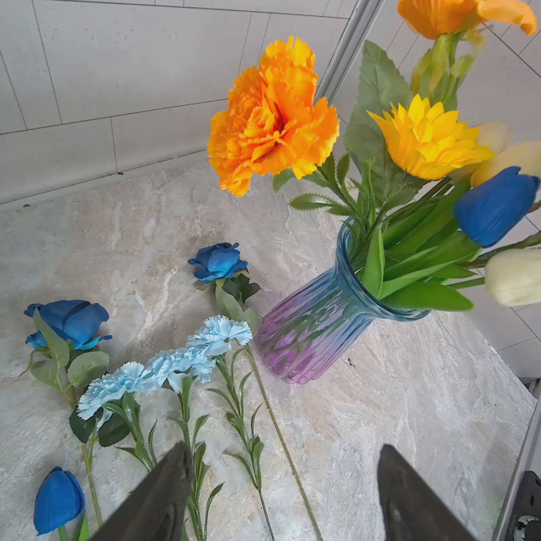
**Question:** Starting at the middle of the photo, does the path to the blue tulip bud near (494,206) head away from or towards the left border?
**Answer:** away from

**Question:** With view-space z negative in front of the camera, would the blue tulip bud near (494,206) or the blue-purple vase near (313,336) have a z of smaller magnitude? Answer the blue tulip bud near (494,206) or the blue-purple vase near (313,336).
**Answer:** the blue tulip bud

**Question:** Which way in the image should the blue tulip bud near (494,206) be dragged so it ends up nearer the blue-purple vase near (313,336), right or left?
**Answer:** left

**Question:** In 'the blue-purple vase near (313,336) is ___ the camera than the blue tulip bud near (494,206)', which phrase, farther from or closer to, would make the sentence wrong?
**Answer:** closer to

